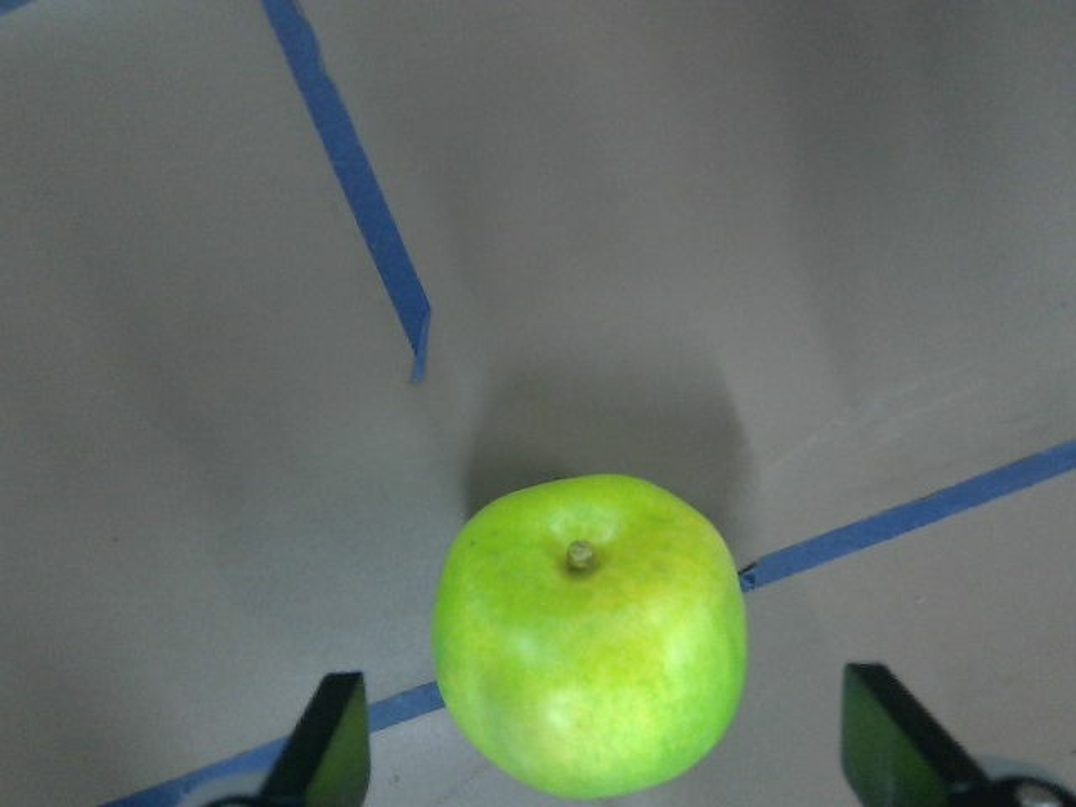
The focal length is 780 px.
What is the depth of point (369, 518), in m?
0.24
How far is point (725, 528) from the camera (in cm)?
24.6
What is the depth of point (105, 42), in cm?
20.8
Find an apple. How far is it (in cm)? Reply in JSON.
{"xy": [592, 622], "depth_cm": 17.9}
